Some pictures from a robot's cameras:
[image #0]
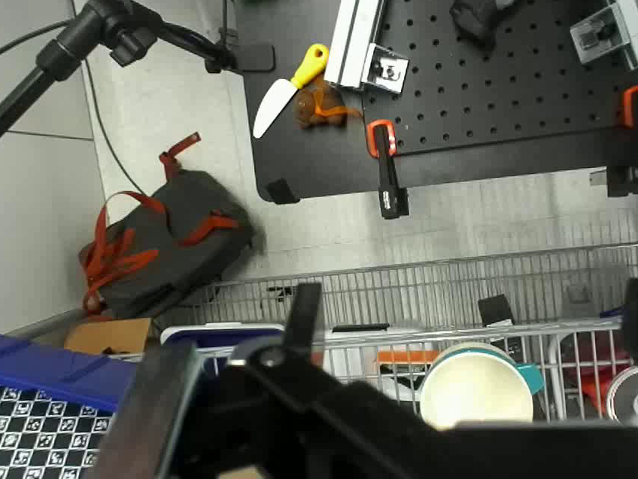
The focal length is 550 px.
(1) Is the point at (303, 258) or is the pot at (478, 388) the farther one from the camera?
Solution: The point at (303, 258).
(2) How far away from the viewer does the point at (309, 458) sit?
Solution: 0.10 metres.
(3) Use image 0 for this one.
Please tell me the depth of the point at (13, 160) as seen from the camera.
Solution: 1.32 metres.
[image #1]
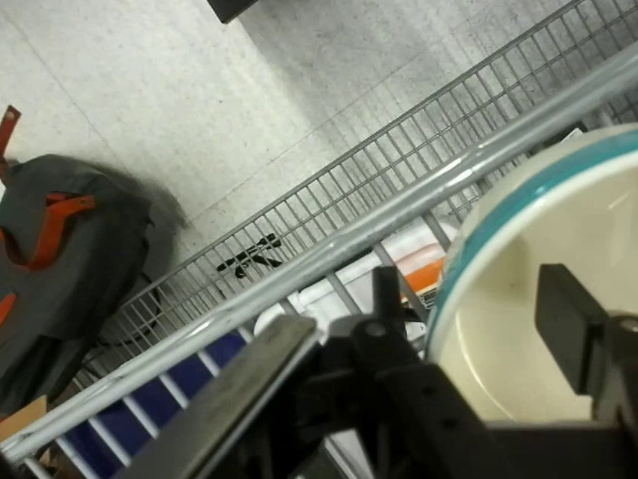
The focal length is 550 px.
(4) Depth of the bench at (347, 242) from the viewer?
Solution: 0.20 metres.
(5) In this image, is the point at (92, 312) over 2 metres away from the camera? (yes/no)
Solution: No.
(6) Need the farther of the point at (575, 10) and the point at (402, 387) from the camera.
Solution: The point at (575, 10).
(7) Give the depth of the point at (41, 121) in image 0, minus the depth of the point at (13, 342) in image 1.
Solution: 0.59 metres.
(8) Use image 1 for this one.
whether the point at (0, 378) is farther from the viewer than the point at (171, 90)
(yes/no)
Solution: No.
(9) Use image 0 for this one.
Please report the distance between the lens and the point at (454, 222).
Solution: 1.35 metres.
